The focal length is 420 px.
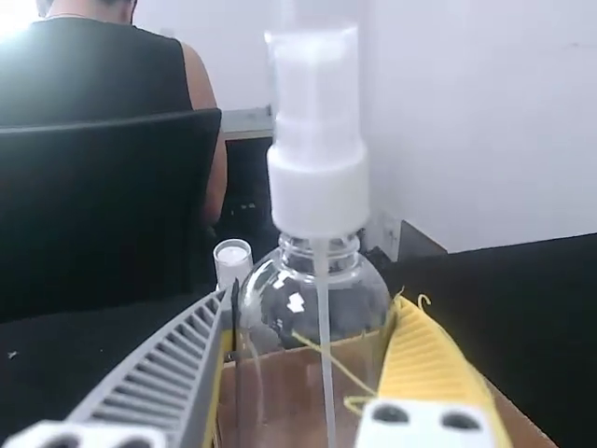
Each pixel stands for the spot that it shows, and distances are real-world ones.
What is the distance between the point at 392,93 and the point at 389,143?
0.15 metres

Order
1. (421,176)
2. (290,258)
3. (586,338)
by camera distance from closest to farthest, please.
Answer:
(290,258), (586,338), (421,176)

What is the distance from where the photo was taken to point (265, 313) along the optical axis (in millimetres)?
105

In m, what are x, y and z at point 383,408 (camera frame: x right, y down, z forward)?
(0.017, 0.034, 0.077)

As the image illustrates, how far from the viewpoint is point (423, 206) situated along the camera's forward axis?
1244 mm

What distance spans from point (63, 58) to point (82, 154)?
0.534 feet

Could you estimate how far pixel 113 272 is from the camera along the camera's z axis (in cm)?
64.5

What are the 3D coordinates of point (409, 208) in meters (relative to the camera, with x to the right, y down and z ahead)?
(0.376, -0.030, 1.316)

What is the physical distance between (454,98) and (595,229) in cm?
43.7

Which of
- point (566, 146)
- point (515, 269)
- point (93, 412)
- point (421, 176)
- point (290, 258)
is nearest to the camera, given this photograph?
point (93, 412)

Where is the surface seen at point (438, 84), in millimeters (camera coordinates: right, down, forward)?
(386, -341, 1088)

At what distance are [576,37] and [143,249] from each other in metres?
0.83

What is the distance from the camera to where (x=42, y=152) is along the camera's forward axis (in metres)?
0.54

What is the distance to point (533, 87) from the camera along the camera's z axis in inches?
32.84

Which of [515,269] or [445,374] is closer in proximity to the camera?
[445,374]

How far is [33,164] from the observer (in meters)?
0.55

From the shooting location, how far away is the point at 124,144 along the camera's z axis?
574mm

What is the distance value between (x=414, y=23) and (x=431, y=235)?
581mm

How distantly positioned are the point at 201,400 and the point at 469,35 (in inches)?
42.24

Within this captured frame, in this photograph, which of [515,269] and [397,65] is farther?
[397,65]

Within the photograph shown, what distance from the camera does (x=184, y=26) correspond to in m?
1.68

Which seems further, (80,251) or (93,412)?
(80,251)

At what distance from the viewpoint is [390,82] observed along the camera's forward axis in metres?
1.28
